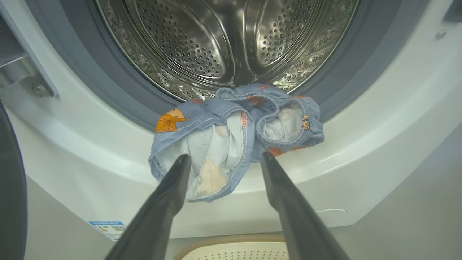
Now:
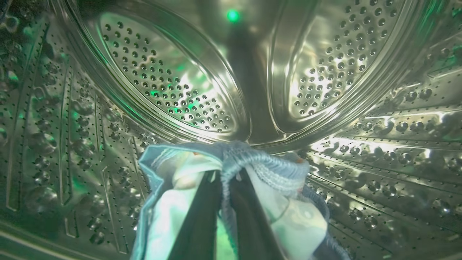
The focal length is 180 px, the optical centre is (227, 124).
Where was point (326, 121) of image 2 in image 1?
[281, 66]
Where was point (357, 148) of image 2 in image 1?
[295, 75]
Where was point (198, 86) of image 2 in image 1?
[200, 42]
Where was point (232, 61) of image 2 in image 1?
[223, 24]
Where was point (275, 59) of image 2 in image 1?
[248, 23]
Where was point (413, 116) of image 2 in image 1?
[320, 52]
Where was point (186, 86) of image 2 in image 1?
[192, 42]
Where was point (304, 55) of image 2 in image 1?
[265, 21]
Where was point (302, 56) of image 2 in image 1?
[264, 22]
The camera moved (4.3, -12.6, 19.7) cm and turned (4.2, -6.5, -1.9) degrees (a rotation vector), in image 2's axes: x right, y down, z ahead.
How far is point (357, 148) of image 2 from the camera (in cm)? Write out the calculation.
In image 1: (295, 75)
Lens distortion: small
Without the rotation = (295, 75) rotated by (-4.2, 6.5, 1.9) degrees = (320, 89)
Parallax in y = 89 − 148 = -59 px
Pixels from centre = 89 − 124 = -35 px
Depth = (focal length × move down − pixels from centre × move ahead) ÷ parallax = (180 × (-12.6) − (-35) × 19.7) ÷ (-59) = (-2268 − (-689.5)) ÷ (-59) = -1578.5 ÷ (-59) = 26.8 cm
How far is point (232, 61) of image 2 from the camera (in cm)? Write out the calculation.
In image 1: (223, 24)
Lens distortion: small
Without the rotation = (223, 24) rotated by (-4.2, 6.5, 1.9) degrees = (246, 40)
Parallax in y = 40 − 61 = -21 px
Pixels from centre = 40 − 124 = -84 px
Depth = (focal length × move down − pixels from centre × move ahead) ÷ parallax = (180 × (-12.6) − (-84) × 19.7) ÷ (-21) = (-2268 − (-1654.8)) ÷ (-21) = -613.2 ÷ (-21) = 29.2 cm
